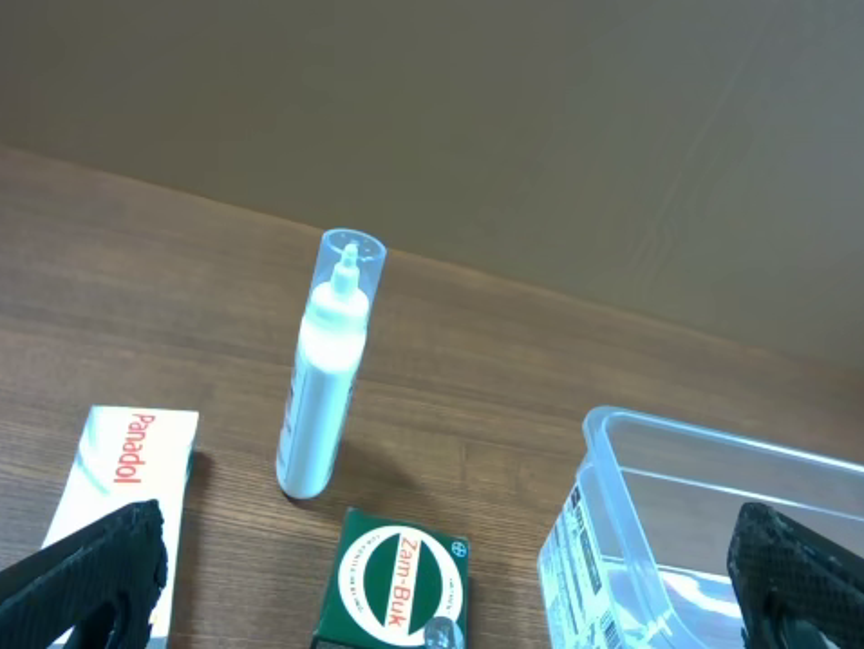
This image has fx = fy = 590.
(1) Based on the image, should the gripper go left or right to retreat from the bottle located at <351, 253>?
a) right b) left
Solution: a
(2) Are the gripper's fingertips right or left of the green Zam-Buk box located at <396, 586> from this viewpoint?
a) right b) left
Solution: a
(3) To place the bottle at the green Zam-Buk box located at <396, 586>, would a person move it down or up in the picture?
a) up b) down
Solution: b
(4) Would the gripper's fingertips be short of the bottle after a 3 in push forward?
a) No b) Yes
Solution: b
